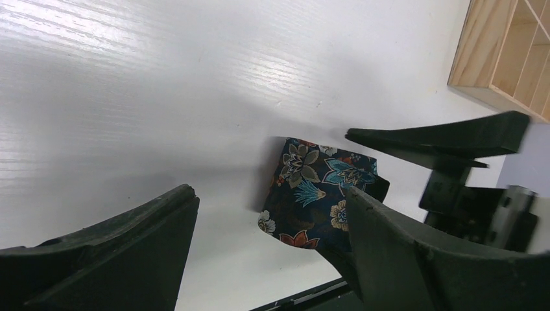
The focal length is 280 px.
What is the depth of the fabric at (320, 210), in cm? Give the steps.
Real span ≈ 7.1 cm
Opposite edges: (308, 248), (341, 150)
Apparent span = √((341 − 308)² + (248 − 150)²) = 103 px
Depth = focal length × real span / apparent span = 280 × 7.1 / 103 = 19.3 cm
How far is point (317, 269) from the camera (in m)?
0.305
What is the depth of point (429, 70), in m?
0.342
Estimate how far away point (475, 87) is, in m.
0.356
